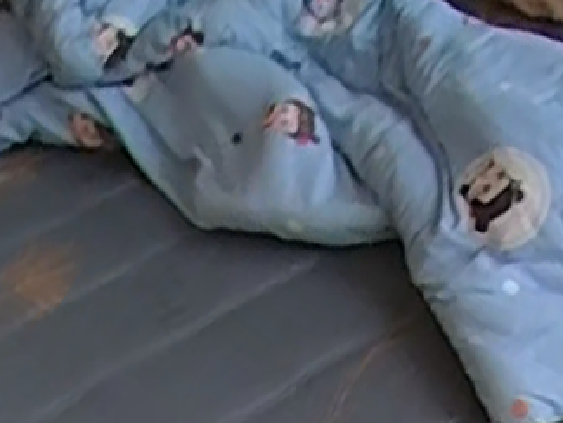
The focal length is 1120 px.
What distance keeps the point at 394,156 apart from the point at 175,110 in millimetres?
377

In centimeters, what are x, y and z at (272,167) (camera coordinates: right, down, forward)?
(-1.1, -5.8, 149.6)

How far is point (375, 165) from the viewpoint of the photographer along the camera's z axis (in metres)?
1.488

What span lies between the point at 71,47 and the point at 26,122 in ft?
0.496

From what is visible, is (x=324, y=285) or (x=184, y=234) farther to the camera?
(x=184, y=234)

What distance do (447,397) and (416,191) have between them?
0.326 metres

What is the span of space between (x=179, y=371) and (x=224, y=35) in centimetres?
58.1

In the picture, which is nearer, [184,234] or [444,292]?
[444,292]

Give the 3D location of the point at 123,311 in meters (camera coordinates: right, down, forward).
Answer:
(-0.200, 0.128, 1.439)

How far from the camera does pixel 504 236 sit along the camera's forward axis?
4.313 feet

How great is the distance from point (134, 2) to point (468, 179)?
65.0 cm

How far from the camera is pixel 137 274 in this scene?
1.501 meters

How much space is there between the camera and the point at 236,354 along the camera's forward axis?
4.420 feet

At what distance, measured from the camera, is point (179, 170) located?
64.32 inches

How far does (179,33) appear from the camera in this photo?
5.574 feet

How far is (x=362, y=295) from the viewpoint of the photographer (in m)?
1.364

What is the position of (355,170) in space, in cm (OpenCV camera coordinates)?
(10.0, -5.4, 150.1)

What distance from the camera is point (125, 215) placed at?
1.623 meters

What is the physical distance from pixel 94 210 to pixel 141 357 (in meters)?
0.355

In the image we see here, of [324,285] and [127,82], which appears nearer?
[324,285]

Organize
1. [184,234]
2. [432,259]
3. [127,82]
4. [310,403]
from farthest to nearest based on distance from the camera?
[127,82] > [184,234] > [432,259] > [310,403]

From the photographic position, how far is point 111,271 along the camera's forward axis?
1.525 meters

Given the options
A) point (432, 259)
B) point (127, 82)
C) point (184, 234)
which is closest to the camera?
point (432, 259)
